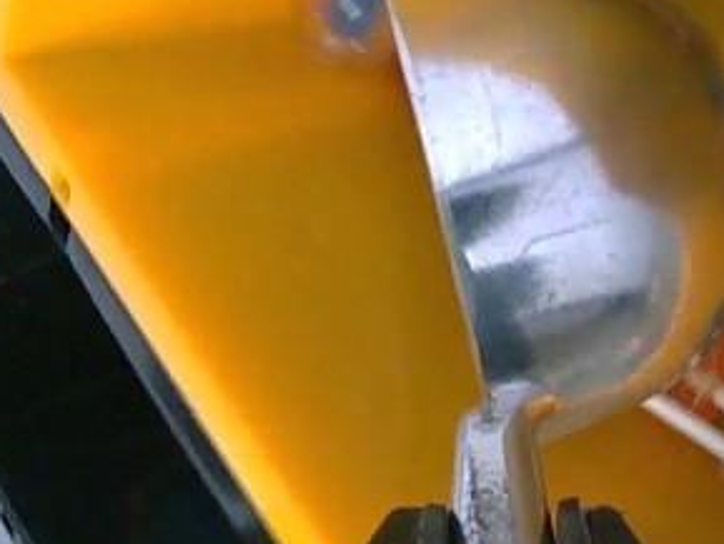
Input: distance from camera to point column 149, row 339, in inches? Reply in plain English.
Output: Relative to the camera, point column 149, row 339 sits at a depth of 6 inches.
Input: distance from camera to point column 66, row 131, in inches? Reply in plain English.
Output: Relative to the camera, point column 66, row 131 sits at a depth of 7 inches.
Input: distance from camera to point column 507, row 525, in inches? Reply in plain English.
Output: Relative to the camera, point column 507, row 525 sits at a depth of 3 inches.
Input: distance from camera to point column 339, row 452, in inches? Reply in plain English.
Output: Relative to the camera, point column 339, row 452 sits at a depth of 6 inches.
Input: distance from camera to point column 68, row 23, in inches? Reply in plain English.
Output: Relative to the camera, point column 68, row 23 sits at a depth of 7 inches.
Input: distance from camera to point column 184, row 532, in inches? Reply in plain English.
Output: Relative to the camera, point column 184, row 532 sits at a depth of 10 inches.
